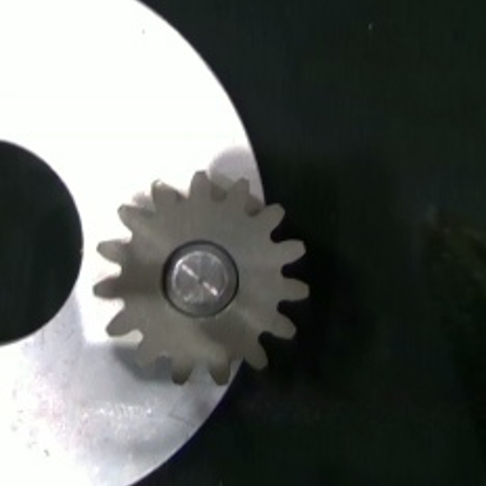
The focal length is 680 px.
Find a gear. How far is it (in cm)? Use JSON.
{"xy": [202, 285], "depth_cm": 13.6}
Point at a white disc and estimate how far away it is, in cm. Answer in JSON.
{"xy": [91, 86], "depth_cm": 15.9}
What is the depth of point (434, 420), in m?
0.164
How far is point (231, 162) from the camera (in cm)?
15.7
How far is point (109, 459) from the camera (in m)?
0.165
